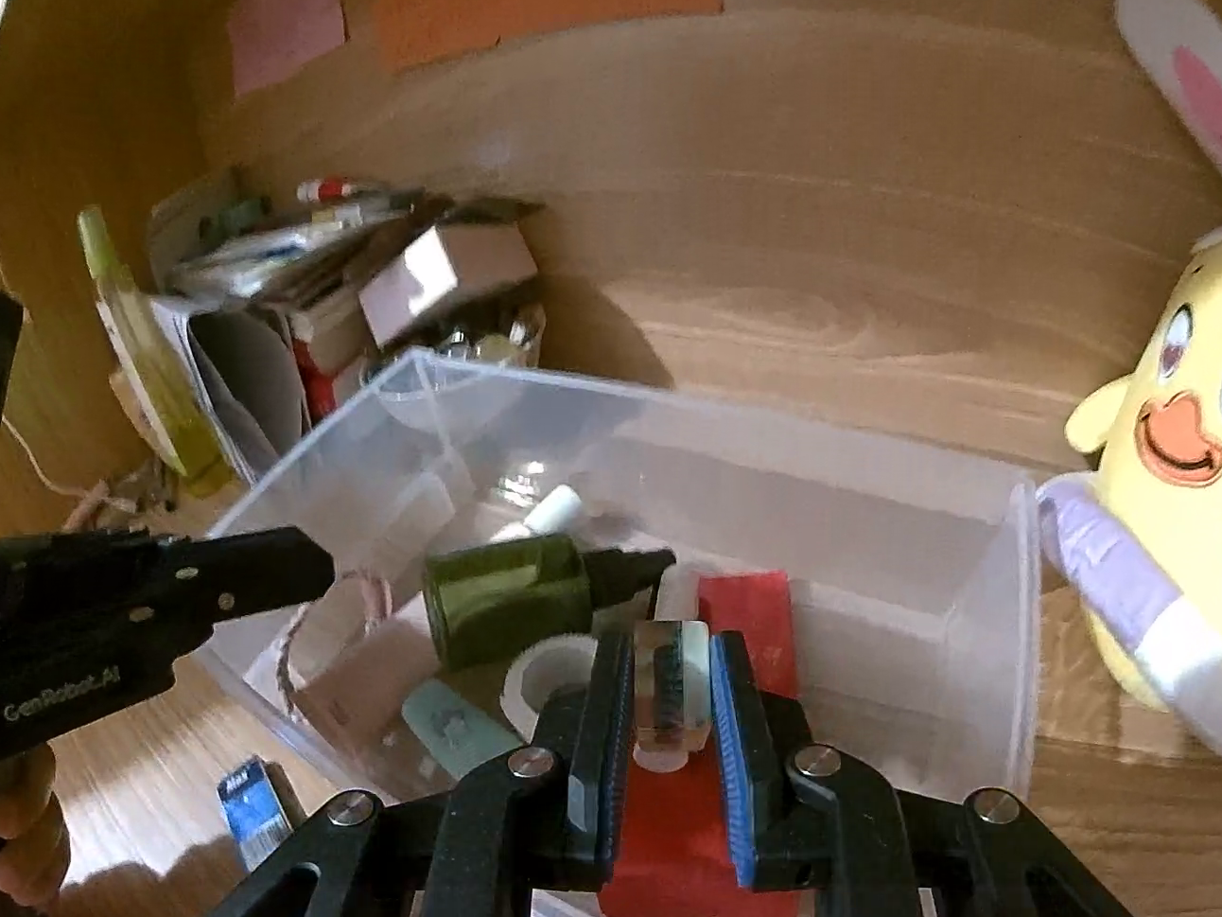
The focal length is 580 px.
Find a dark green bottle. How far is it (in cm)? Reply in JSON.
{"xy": [503, 597], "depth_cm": 18.3}
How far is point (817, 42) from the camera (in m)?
0.180
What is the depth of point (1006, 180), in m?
0.187
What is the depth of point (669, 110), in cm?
22.6
